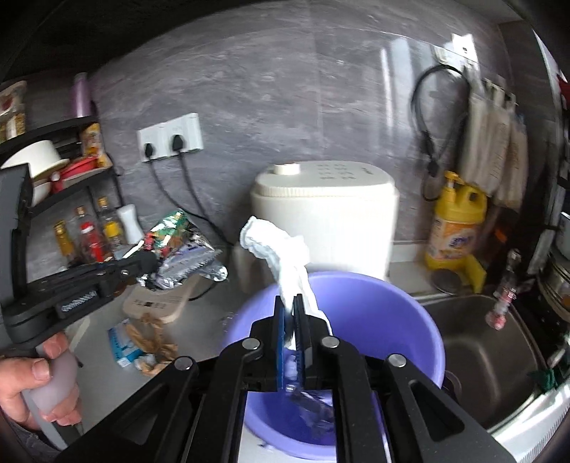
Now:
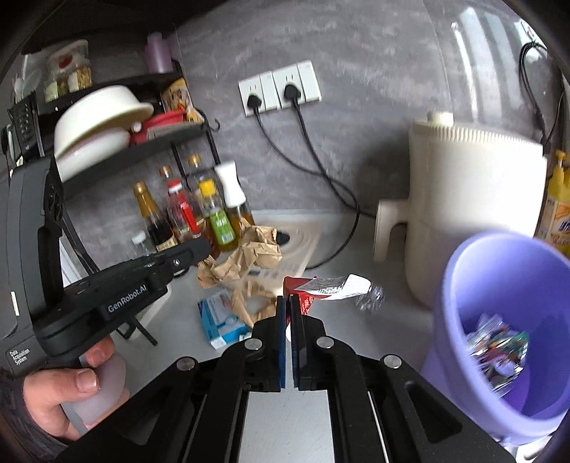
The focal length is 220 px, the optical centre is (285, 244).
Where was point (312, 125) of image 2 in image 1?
[194, 172]
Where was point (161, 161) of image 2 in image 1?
[79, 199]
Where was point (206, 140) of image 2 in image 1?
[113, 182]
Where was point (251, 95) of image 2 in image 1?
[148, 144]
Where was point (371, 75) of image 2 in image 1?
[245, 123]
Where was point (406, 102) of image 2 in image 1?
[276, 146]
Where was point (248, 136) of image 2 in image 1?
[145, 180]
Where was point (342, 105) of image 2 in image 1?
[219, 153]
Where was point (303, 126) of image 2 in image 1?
[187, 173]
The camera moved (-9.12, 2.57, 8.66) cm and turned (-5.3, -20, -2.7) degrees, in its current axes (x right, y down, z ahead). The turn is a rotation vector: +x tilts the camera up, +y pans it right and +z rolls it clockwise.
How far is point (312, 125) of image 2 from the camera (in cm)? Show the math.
Match in image 1: (194, 172)
Lens distortion: too large to triangulate
Depth ≈ 40.2 cm
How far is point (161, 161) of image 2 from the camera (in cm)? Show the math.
Match in image 1: (79, 199)
Lens distortion: too large to triangulate
Depth ≈ 53.4 cm
